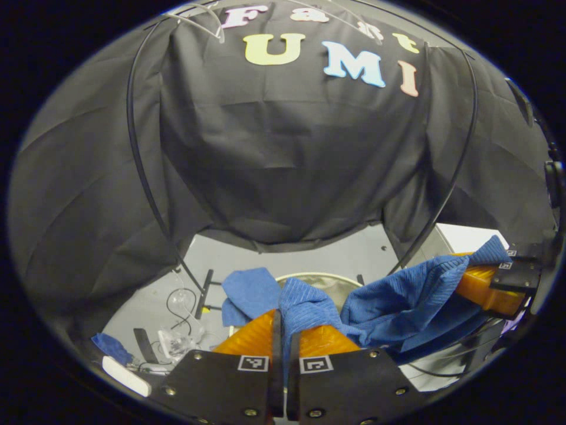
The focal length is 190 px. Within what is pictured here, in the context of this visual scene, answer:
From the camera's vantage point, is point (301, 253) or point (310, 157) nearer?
point (310, 157)

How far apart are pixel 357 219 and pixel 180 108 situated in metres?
1.186

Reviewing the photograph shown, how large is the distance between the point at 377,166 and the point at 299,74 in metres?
0.639

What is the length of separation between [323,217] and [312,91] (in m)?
0.739

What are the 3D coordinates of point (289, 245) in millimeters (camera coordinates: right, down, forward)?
(41, 227, 1113)

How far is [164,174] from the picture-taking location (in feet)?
2.713

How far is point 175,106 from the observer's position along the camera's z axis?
67.0 cm

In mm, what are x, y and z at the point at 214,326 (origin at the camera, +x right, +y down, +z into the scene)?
(-335, 626, 717)

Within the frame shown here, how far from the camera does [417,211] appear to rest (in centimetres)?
100.2

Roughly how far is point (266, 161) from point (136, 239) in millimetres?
798

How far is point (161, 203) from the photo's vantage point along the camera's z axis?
2.713 ft

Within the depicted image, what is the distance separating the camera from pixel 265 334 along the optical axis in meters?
0.091

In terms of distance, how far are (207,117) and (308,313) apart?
2.974 ft

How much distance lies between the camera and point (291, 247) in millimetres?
1106

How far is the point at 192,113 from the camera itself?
69.8 cm

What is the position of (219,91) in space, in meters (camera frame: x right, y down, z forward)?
(-0.285, -0.613, 0.644)

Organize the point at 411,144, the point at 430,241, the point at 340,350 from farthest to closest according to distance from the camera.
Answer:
the point at 411,144 → the point at 430,241 → the point at 340,350

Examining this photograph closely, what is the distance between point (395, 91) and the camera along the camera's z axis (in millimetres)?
622

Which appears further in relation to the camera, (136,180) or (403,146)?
(403,146)

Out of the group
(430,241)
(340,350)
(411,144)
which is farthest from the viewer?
(411,144)

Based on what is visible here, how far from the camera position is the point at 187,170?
0.870 m

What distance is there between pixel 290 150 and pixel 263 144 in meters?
0.121

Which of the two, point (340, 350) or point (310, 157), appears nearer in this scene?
point (340, 350)
